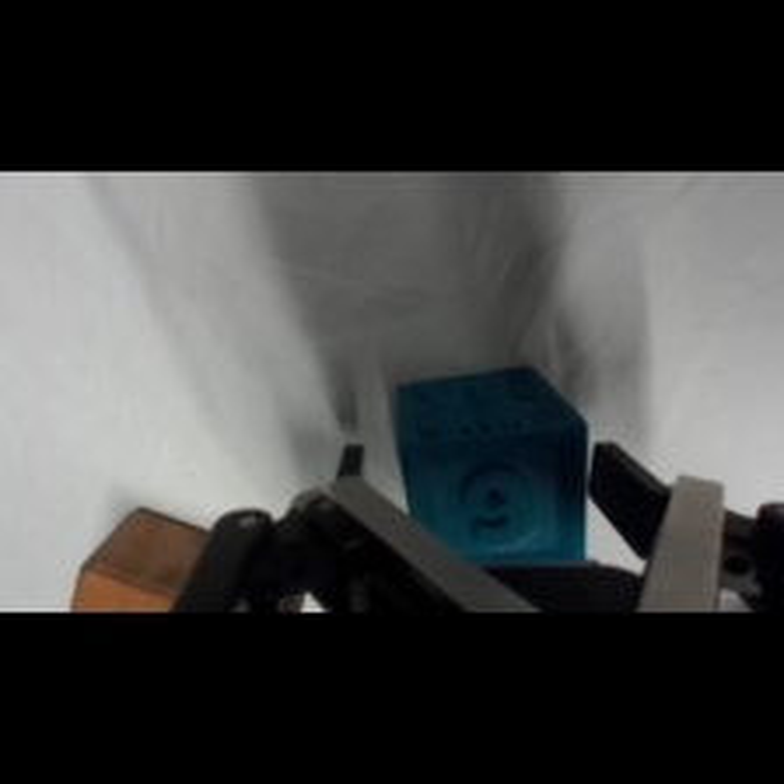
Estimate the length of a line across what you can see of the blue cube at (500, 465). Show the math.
Actual span ≈ 5.8 cm
Endpoints: (400, 465), (586, 465)
Apparent span = 586 − 400 = 186 px
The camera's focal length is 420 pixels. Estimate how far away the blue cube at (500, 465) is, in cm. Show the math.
Depth = focal length × actual span ÷ apparent span = 420 × 5.8 ÷ 186 = 13.1 cm
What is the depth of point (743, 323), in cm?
16.1
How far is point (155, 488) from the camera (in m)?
0.19
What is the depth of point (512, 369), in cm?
16.8
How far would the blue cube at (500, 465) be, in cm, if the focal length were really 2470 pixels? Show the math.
Depth = focal length × actual span ÷ apparent span = 2470 × 5.8 ÷ 186 = 77.0 cm
